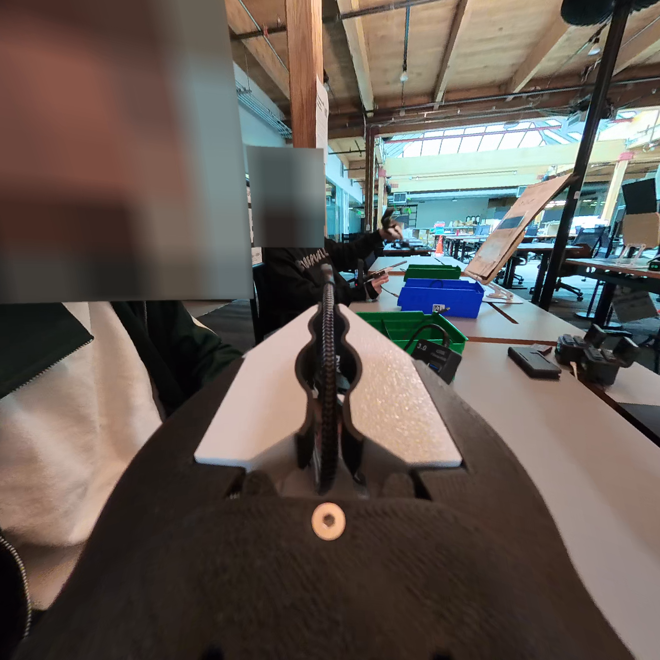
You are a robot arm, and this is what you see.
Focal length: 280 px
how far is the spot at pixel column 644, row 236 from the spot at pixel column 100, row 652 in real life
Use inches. 121.8 in.
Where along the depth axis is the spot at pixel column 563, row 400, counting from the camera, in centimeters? 52.8 cm.
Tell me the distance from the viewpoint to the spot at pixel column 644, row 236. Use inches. 78.4 in.
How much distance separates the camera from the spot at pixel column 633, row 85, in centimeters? 441.3 cm.
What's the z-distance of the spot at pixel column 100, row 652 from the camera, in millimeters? 37 mm.
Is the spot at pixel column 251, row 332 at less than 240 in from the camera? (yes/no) Yes.
